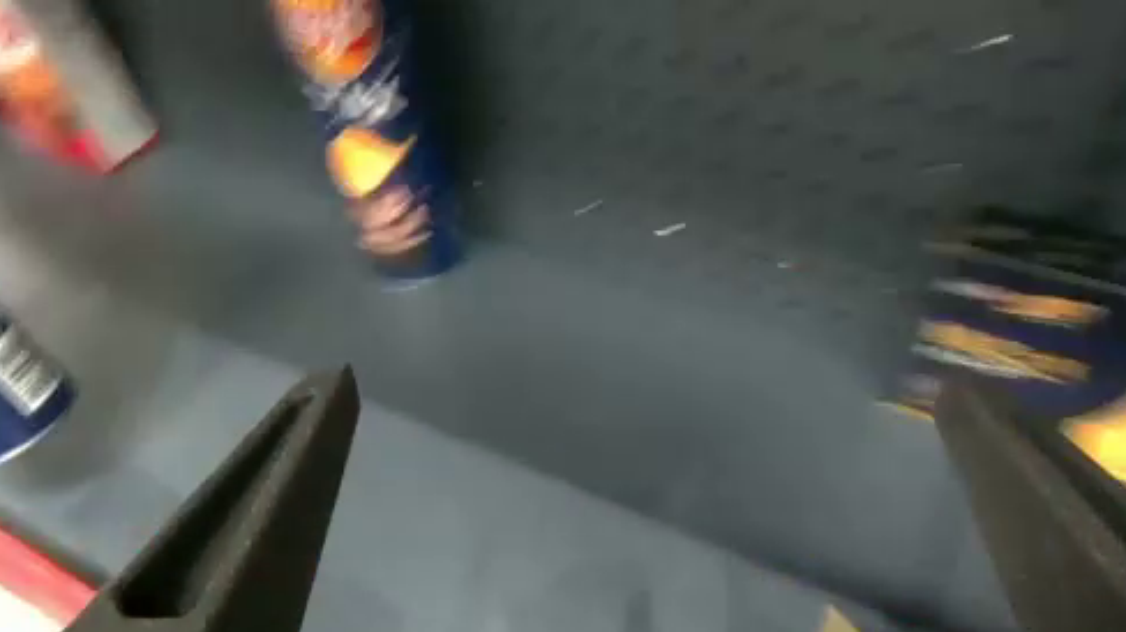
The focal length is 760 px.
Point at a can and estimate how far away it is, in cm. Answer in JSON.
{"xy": [349, 35], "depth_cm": 39.4}
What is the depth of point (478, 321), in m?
0.457
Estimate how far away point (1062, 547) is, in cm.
8.9
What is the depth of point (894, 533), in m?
0.358
